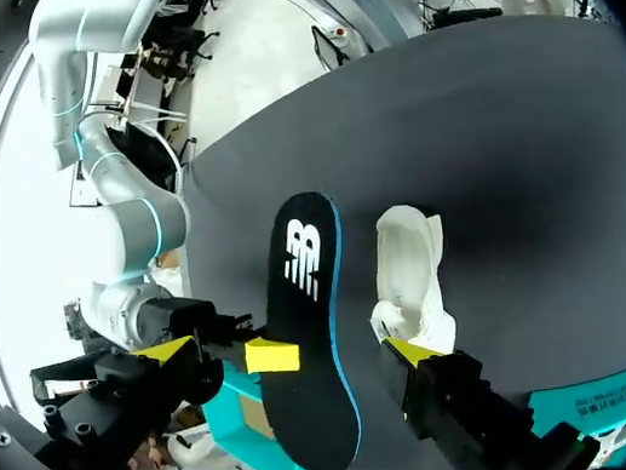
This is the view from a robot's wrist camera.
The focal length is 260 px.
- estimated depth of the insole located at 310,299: 0.176 m
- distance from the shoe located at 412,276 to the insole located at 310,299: 0.216 m
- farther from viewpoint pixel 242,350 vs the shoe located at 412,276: the shoe located at 412,276
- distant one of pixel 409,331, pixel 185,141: pixel 185,141
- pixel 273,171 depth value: 0.582 m
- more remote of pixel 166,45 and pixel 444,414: pixel 166,45
